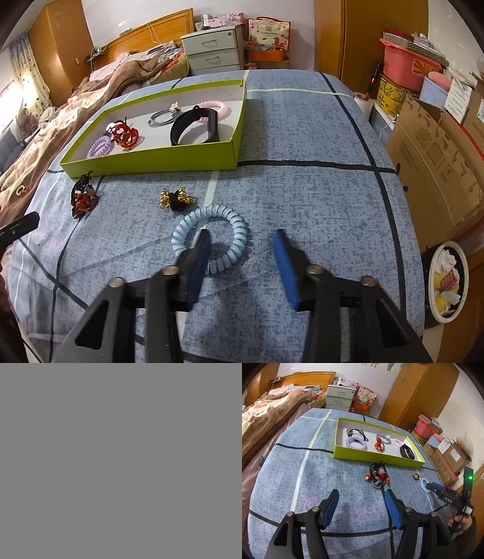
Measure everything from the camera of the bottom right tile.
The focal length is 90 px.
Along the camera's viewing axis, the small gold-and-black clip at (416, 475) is 229 mm out.
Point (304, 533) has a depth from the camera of 84 mm.
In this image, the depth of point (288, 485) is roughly 117 mm.
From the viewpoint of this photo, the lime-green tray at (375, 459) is 206 mm away.
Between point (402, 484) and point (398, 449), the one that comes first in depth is point (402, 484).
